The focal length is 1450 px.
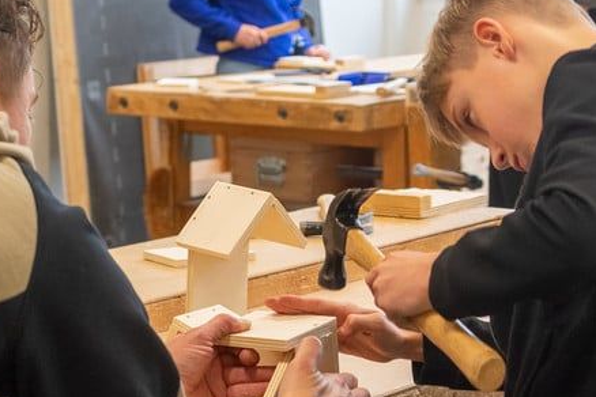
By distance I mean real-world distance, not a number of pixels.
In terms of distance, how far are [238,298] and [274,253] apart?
0.50 metres

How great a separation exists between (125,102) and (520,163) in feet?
14.3

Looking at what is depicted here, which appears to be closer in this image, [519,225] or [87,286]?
[87,286]

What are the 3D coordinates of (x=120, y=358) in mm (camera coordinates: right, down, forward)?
(-181, 163, 1470)

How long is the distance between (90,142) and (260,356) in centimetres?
546

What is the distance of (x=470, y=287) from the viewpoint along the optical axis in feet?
5.96

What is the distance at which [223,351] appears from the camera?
83.6 inches

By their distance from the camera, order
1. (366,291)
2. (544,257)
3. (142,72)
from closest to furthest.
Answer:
1. (544,257)
2. (366,291)
3. (142,72)

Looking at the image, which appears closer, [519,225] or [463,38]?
[519,225]

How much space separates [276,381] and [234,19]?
5166 mm

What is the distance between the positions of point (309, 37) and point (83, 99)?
1.20m

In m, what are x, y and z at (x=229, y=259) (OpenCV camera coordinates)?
(-0.11, 0.10, 2.40)

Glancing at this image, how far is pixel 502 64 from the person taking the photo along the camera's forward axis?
81.3 inches

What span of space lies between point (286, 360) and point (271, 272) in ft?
2.40

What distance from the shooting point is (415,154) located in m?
5.74

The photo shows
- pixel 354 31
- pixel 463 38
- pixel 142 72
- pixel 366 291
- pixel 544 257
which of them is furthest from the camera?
pixel 354 31

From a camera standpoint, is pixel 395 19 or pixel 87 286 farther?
pixel 395 19

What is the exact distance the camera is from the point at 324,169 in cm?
629

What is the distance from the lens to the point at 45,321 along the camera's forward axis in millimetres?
1449

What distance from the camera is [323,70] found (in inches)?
257

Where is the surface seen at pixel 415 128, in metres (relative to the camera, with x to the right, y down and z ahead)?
(0.45, -0.27, 5.67)

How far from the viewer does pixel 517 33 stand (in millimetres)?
2067

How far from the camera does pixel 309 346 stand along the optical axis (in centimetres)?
205
